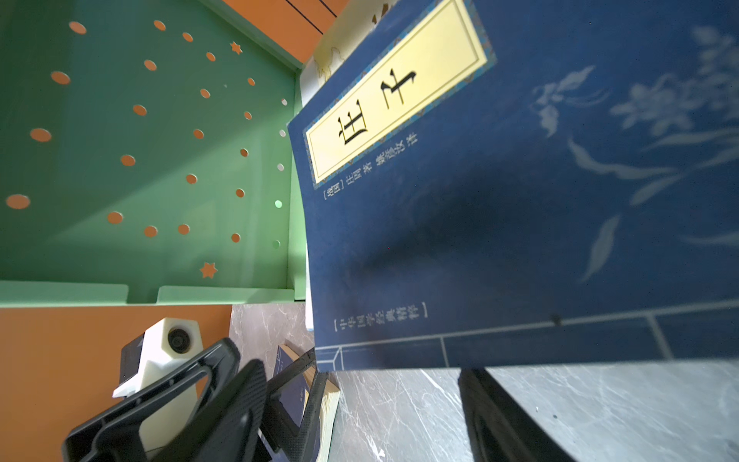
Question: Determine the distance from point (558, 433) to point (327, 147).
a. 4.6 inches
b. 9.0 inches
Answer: b

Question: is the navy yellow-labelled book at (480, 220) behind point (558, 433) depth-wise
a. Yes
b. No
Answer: b

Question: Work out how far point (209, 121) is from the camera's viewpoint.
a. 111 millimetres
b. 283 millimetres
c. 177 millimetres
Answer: c

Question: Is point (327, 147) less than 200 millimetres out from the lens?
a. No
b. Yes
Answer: b

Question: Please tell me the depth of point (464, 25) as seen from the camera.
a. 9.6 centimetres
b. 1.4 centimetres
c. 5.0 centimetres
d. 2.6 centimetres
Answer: a

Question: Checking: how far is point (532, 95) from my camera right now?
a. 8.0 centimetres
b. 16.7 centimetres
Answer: a

